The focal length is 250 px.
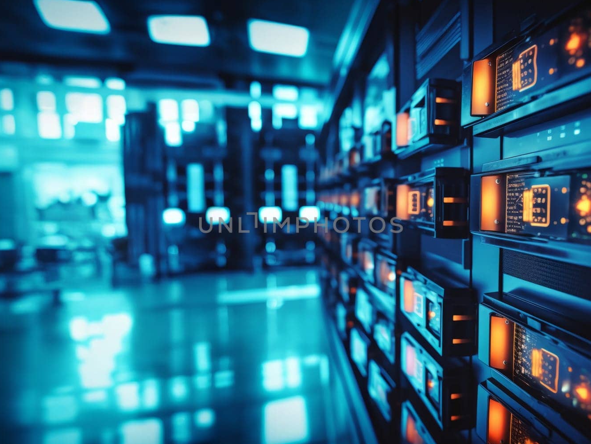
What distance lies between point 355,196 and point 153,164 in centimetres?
580

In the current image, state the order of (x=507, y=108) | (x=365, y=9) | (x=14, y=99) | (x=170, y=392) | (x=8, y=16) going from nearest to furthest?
(x=507, y=108)
(x=365, y=9)
(x=170, y=392)
(x=8, y=16)
(x=14, y=99)

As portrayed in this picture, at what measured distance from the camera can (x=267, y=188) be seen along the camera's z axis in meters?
6.99

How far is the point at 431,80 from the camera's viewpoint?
1.13m

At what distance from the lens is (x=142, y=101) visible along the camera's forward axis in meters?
6.31

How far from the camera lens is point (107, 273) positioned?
649cm

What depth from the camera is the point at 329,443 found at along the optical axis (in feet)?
6.72

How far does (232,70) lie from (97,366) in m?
5.20

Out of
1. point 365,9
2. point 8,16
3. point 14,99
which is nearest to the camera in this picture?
point 365,9

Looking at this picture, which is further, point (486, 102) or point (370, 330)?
point (370, 330)

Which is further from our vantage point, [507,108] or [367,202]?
[367,202]

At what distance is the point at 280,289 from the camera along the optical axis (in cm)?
551

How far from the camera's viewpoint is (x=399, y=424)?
1.69m

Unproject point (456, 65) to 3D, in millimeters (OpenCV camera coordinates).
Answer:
(813, -783, 1241)

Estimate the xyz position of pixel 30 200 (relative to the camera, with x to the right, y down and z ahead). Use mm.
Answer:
(-6897, -563, 6619)

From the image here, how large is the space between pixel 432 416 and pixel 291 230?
18.9 feet

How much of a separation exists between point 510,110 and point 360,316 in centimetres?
211

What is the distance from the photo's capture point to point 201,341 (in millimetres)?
3546

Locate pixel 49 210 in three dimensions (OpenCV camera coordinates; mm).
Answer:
(-6393, -309, 6613)

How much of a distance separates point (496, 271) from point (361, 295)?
4.99 feet

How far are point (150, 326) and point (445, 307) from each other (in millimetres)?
4390

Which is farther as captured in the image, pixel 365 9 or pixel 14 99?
pixel 14 99

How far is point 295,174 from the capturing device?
7032 mm
